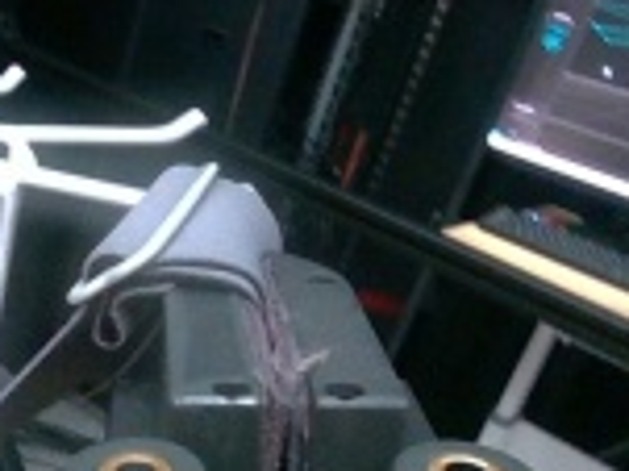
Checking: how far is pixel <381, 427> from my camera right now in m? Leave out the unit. 0.08
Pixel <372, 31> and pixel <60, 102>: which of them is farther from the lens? pixel <372, 31>
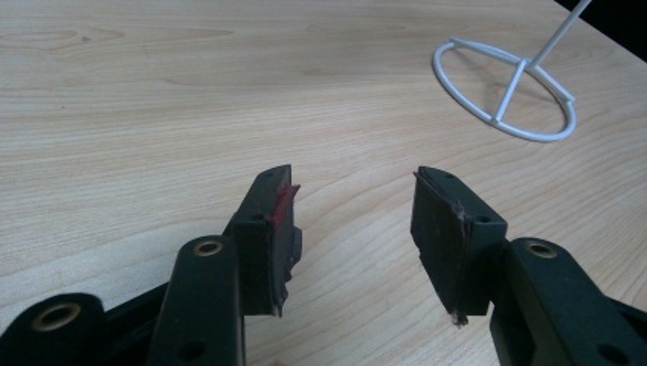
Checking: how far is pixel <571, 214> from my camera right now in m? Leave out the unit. 0.22
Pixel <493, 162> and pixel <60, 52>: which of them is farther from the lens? pixel <493, 162>
